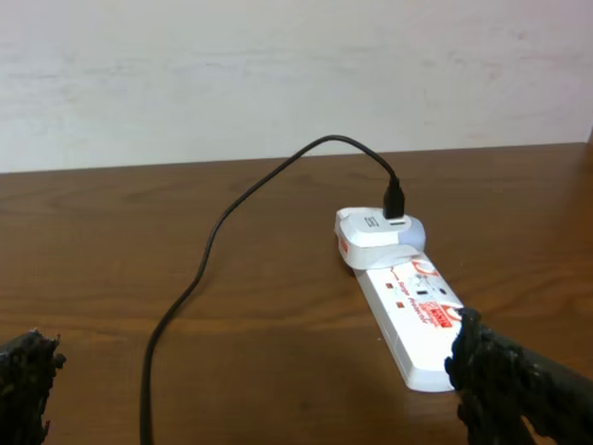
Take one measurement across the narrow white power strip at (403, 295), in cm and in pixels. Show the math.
True size ≈ 6.6 cm
Edges: (371, 312), (441, 277)
Apparent size = √((441 − 371)² + (312 − 277)²) = 78 px
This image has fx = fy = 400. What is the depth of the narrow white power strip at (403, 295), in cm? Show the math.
Depth = focal length × true size ÷ apparent size = 400 × 6.6 ÷ 78 = 33.8 cm
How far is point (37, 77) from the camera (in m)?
0.548
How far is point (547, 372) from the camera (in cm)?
6.9
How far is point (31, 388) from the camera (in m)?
0.086
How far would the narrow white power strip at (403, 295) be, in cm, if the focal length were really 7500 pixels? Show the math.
Depth = focal length × true size ÷ apparent size = 7500 × 6.6 ÷ 78 = 634.6 cm
